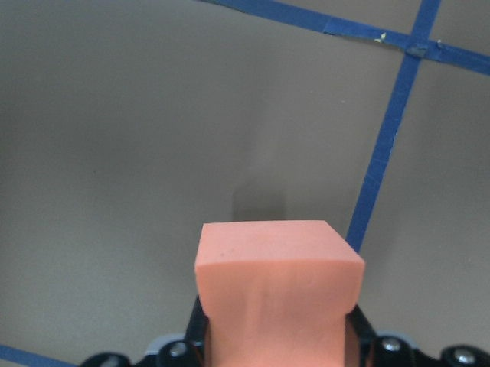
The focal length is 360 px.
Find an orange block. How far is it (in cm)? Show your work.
Location: (279, 282)
Endpoints: (199, 293), (358, 293)
Size in the image = 358 - 199 = 159 px
Physical size ≈ 5.8 cm
Distance = focal length * physical size / size in the image = 360 * 5.8 / 159 = 13.1 cm
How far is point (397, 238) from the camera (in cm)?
20.6
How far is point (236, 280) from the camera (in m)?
0.126
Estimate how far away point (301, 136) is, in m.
0.201
